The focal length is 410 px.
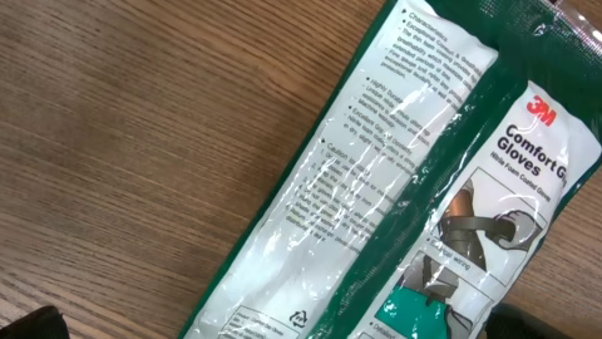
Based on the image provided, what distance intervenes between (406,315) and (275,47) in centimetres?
14.1

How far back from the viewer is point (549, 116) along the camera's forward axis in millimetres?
199

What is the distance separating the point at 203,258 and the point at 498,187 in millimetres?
144

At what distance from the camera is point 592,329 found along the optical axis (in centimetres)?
23.0

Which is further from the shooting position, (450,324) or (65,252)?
(450,324)

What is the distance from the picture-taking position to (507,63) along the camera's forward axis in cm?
19.6

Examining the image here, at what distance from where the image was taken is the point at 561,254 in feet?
0.733

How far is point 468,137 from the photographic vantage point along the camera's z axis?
0.193 meters

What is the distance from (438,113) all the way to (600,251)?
0.129 meters

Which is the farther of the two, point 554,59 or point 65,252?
point 554,59

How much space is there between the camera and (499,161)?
19.7 cm

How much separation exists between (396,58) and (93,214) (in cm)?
15.2

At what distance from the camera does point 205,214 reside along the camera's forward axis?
0.608ft

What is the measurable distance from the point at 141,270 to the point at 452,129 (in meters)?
0.157

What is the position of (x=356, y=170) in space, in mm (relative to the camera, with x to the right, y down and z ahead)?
(25, 0, 185)

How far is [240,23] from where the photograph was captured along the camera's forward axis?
18.4 centimetres

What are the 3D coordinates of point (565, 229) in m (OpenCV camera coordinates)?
(0.141, 0.032, 0.223)

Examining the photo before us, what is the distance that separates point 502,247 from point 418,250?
44 millimetres

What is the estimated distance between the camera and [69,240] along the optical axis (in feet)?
0.573

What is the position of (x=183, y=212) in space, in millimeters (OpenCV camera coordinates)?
(-54, 20, 184)

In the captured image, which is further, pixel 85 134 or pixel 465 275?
pixel 465 275
